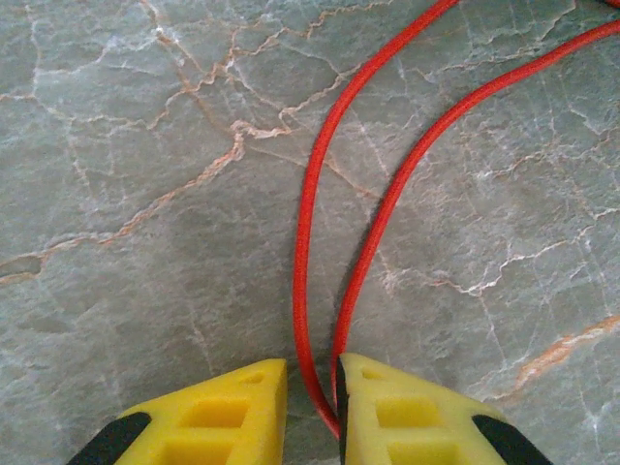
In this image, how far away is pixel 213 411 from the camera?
72 millimetres

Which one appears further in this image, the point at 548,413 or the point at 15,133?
the point at 548,413

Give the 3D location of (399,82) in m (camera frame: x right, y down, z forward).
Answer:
(0.025, -0.040, 0.101)

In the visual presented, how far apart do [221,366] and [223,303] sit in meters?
0.01

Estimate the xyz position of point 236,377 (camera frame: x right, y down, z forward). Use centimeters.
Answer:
(-1.4, 3.0, 7.9)

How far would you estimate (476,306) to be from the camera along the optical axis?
106 millimetres

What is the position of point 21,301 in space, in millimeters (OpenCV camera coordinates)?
(-63, 15, 84)

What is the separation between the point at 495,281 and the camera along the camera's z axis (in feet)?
0.35

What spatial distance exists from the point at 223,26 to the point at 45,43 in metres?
0.04

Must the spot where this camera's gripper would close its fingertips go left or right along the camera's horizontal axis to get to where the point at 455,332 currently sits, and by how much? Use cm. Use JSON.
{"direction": "right", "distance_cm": 4.0}

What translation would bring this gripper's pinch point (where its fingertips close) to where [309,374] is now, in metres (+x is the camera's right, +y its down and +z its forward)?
(0.000, 0.000, 0.001)

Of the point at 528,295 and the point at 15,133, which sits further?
the point at 528,295

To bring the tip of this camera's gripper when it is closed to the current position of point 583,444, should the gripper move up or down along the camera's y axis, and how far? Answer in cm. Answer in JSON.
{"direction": "down", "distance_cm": 2.8}

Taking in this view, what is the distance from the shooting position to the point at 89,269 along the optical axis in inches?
3.43

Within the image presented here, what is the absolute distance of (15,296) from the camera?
3.32 inches

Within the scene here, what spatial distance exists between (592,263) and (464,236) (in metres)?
0.04

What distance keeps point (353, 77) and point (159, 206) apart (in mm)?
59

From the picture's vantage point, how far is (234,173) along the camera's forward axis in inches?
3.66

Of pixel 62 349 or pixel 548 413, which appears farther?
pixel 548 413

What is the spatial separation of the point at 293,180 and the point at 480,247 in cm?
5.6

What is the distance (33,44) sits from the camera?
84 mm

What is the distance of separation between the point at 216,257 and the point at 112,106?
0.139ft

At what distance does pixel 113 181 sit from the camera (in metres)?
0.09

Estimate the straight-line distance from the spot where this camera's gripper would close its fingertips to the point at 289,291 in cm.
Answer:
2.1

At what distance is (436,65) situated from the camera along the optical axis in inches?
4.04
